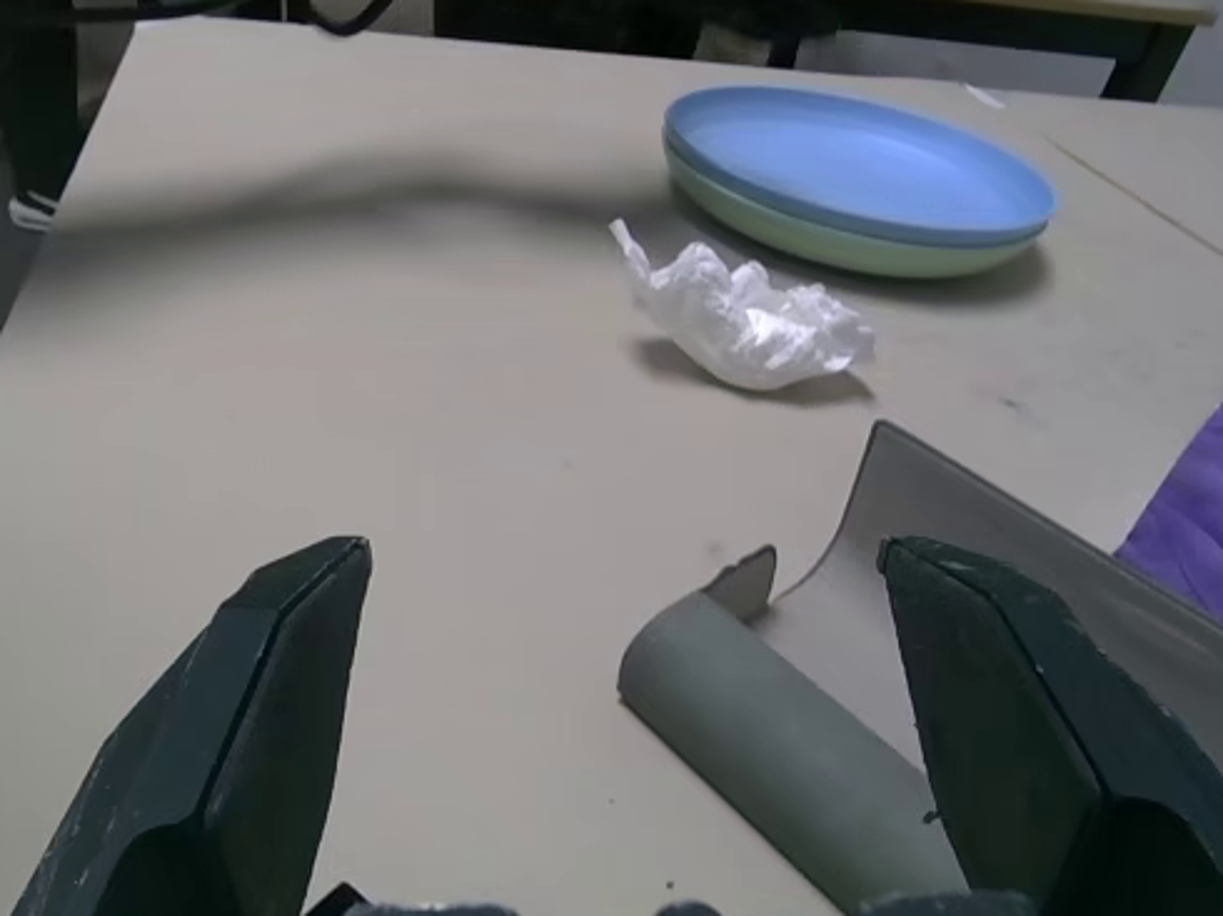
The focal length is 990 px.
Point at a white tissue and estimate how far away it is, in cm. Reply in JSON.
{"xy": [762, 338], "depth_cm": 34.1}
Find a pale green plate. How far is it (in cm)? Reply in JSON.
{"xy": [799, 238], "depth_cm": 42.7}
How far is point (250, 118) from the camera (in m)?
0.482
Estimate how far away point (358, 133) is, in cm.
49.0
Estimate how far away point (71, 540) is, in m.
0.246
